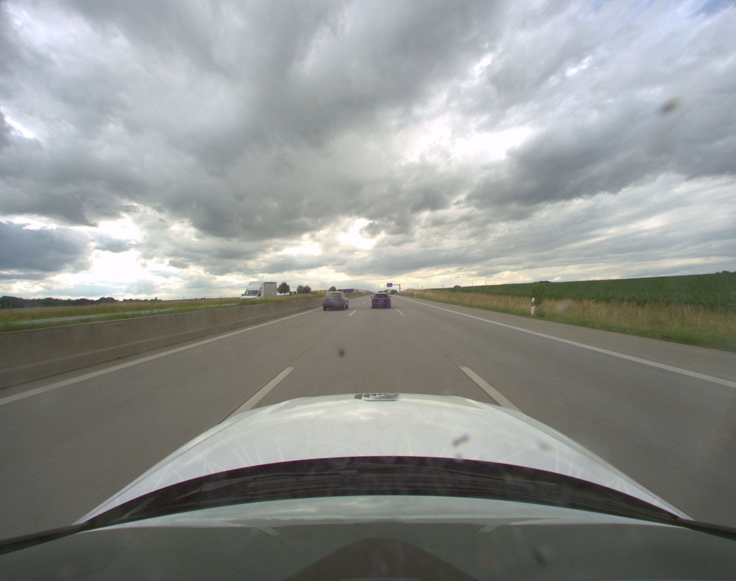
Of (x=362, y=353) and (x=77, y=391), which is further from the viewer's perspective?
(x=362, y=353)

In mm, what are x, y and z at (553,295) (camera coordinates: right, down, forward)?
(24857, 941, 37922)

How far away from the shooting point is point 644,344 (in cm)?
735

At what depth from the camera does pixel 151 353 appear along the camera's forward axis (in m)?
7.20

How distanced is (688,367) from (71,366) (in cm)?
1203

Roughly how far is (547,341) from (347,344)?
5724 mm

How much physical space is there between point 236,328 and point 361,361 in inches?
331

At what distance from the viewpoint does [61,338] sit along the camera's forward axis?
5528 millimetres

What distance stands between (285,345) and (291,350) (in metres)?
0.80

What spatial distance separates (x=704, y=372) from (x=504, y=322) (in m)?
8.00

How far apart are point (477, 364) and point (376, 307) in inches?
783

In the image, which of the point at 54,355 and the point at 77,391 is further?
the point at 54,355

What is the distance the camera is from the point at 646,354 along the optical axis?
6193 millimetres

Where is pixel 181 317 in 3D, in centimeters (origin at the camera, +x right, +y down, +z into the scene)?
(-624, 93, 894)

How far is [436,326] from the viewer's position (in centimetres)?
1165

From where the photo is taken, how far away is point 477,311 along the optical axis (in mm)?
19383

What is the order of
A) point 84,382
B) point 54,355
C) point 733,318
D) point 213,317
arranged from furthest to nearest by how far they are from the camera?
point 733,318, point 213,317, point 54,355, point 84,382

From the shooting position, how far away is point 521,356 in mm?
6202

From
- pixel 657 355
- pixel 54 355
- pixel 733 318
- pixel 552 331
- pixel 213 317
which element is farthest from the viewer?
pixel 733 318

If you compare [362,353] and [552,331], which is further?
[552,331]

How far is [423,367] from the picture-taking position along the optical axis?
17.7ft

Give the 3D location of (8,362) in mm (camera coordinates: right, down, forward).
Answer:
(-6210, 1231, 4693)

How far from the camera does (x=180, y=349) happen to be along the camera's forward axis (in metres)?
7.69
